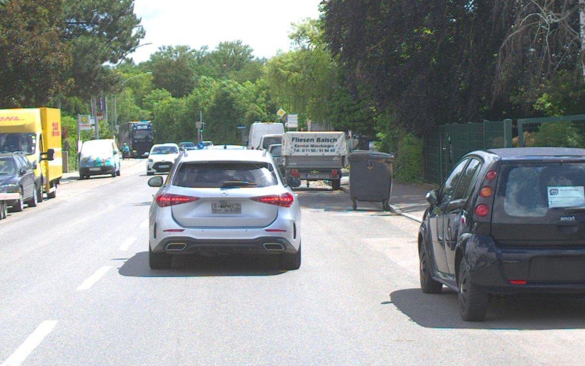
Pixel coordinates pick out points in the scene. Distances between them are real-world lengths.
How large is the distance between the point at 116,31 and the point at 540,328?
61.7 m

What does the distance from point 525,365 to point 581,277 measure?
2314mm

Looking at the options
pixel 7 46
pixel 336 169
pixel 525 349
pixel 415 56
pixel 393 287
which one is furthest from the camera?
pixel 7 46

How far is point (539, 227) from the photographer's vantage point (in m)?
13.1

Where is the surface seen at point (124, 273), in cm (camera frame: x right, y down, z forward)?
(-195, 105, 1845)

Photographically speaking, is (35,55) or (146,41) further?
(146,41)

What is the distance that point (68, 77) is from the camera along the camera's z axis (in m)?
64.8

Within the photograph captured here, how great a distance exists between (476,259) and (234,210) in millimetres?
4548

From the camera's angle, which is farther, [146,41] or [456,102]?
[146,41]

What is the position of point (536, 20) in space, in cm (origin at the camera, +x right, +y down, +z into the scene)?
(634, -420, 4144)

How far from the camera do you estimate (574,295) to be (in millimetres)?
13471

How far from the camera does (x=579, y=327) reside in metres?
13.2

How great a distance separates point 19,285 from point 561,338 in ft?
23.0

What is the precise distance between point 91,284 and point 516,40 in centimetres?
2583

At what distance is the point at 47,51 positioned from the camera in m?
64.8

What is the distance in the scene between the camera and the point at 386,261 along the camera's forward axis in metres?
20.2

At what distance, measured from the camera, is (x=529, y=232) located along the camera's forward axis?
13181 mm

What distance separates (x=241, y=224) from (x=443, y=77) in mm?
26227

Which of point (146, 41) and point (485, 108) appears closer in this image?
point (485, 108)

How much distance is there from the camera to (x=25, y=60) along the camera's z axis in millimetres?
64364

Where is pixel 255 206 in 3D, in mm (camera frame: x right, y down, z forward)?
(-421, 257, 17830)

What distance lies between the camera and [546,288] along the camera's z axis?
13.2 metres

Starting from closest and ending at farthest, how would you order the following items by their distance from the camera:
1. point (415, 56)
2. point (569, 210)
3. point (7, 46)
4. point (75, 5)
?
point (569, 210) < point (415, 56) < point (7, 46) < point (75, 5)
